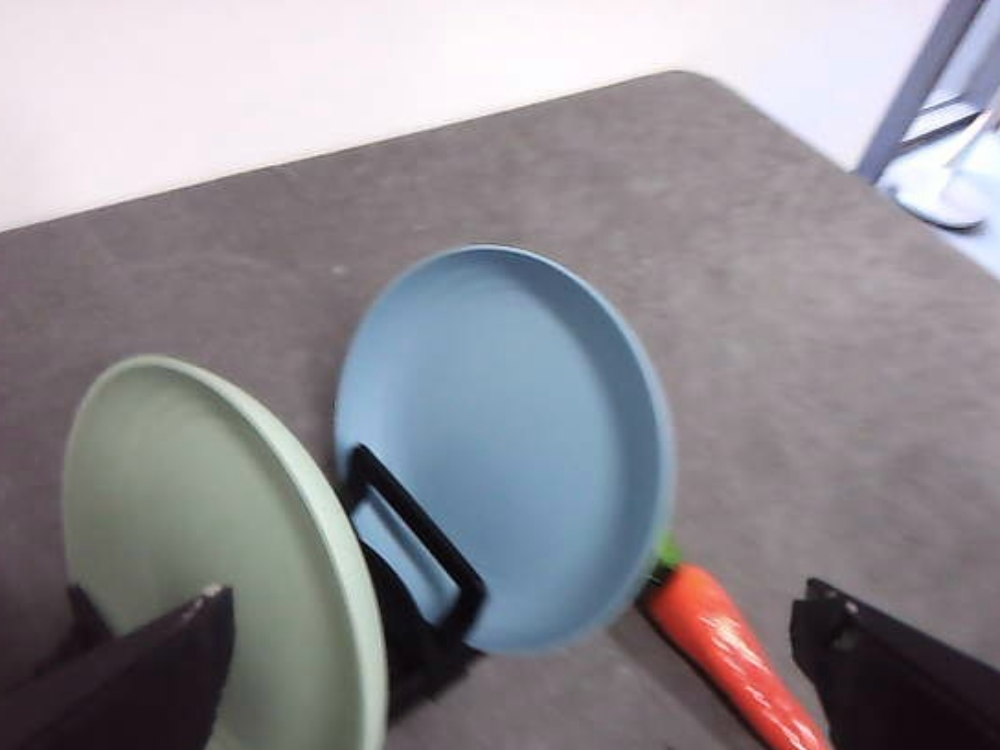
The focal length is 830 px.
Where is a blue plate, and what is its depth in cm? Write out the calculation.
Location: (499, 385)
Edges: (398, 280), (632, 598)
Span in pixels = sqrt((632 - 398)^2 + (598 - 280)^2) = 395 px
True span ≈ 19.8 cm
Distance from the camera = focal length * true span / span in pixels = 830 * 19.8 / 395 = 41.6 cm
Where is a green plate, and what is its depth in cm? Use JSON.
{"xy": [193, 495], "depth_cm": 32.7}
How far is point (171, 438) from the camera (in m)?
0.331
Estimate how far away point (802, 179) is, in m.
0.847
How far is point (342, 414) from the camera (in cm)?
45.7
